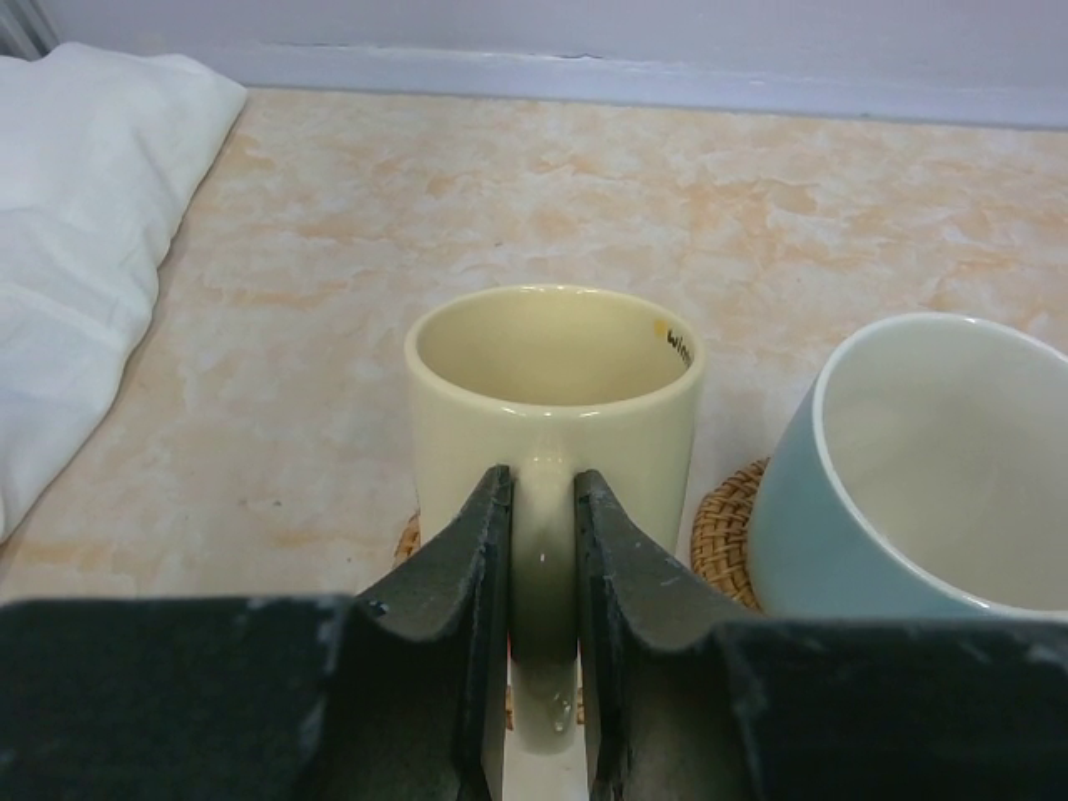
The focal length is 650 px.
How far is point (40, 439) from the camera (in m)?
0.268
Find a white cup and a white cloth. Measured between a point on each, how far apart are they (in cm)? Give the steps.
White cup: at (551, 382), depth ≈ 20.1 cm
White cloth: at (112, 137), depth ≈ 33.5 cm
Gap across the image ≈ 26.2 cm
Depth gap = 33.5 − 20.1 = 13.4 cm
Straight-line distance = √(gap across the image² + depth gap²) = √(26.2² + 13.4²) = 29.4 cm
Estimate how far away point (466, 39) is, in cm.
43.6
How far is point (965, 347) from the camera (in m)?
0.177
